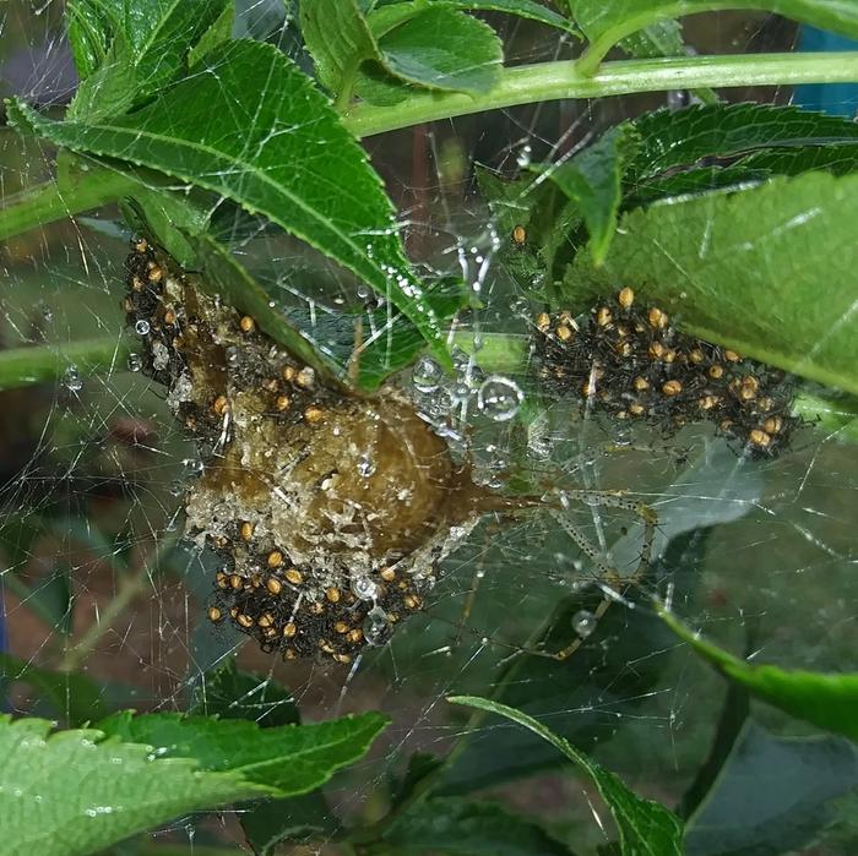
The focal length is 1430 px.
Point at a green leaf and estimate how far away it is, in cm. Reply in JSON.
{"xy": [266, 162], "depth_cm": 11.1}
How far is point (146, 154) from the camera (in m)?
0.11
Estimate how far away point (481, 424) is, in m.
0.14
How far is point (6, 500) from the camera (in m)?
0.16
